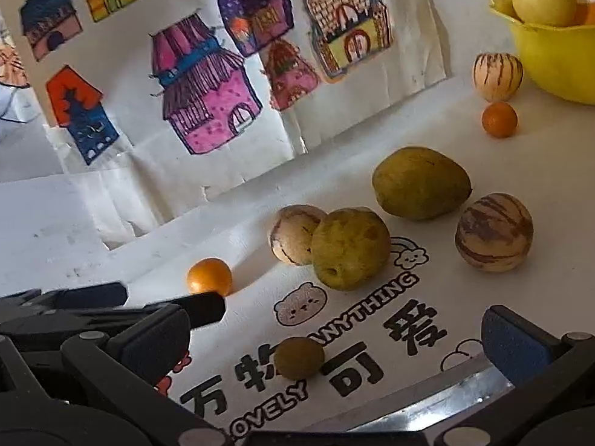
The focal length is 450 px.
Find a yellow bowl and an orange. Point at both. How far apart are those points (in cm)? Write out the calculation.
Yellow bowl: pixel (590, 63), depth ≈ 33.1 cm
Orange: pixel (210, 274), depth ≈ 32.9 cm
Offset in the image plane ≈ 35.7 cm
Depth offset = 33.1 - 32.9 = 0.2 cm
Total distance = √(offset in the image plane² + depth offset²) = √(35.7² + 0.2²) = 35.7 cm
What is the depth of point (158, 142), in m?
0.35
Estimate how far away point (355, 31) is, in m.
0.39
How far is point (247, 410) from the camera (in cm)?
25.7
